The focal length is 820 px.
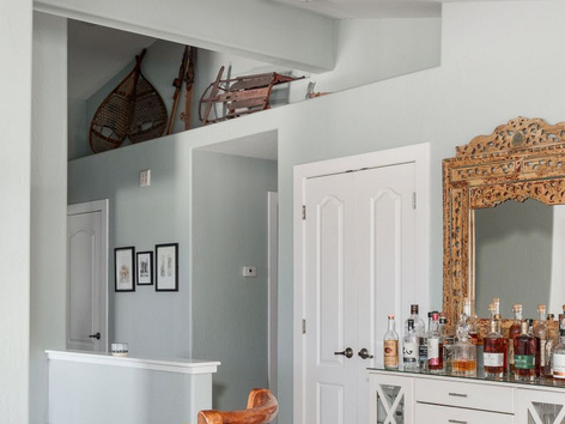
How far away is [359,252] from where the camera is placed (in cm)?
506

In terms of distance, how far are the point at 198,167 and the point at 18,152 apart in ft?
9.12

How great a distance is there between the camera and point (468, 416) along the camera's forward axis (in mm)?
3899

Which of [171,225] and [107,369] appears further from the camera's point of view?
[171,225]

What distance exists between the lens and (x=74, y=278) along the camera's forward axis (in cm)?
751

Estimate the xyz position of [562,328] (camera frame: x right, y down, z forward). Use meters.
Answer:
(1.33, 0.56, 3.96)

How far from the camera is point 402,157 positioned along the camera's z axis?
4.84m

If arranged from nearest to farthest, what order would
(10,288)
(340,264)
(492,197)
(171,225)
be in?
(10,288), (492,197), (340,264), (171,225)

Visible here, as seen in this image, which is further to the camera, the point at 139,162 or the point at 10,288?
the point at 139,162

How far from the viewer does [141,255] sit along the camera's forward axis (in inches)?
268

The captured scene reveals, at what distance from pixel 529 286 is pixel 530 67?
3.64ft

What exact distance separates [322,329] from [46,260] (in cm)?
181

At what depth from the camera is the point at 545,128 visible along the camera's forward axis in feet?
13.8

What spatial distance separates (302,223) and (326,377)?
1020 mm

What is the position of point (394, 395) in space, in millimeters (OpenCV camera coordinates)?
(583, 959, 4258)

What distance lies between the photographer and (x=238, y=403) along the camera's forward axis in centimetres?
648

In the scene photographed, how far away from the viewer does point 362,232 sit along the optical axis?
16.6ft

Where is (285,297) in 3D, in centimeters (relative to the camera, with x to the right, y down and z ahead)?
(2, 58, 556)

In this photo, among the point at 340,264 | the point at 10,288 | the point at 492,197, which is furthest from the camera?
the point at 340,264

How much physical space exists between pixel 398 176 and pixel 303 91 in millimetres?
1303

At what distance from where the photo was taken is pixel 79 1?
4.34 meters

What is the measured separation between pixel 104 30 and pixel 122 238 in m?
1.74

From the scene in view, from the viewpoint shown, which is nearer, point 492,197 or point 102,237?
point 492,197
